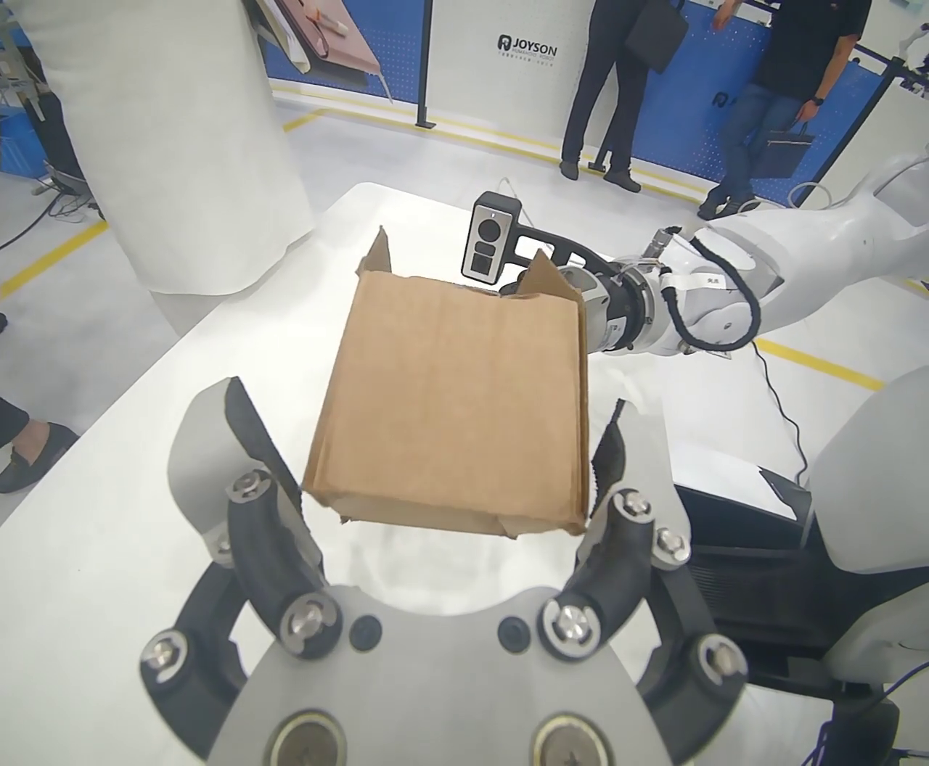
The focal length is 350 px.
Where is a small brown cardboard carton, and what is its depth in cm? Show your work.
Position in the image: (453, 418)
Endpoints: (332, 372), (586, 396)
Size in the image = √((586 − 332)² + (396 − 372)²) = 255 px
Physical size ≈ 7.5 cm
Distance = focal length × physical size ÷ size in the image = 350 × 7.5 ÷ 255 = 10.3 cm
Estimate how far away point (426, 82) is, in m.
2.581
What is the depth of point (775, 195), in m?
2.367
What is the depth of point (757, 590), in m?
0.561
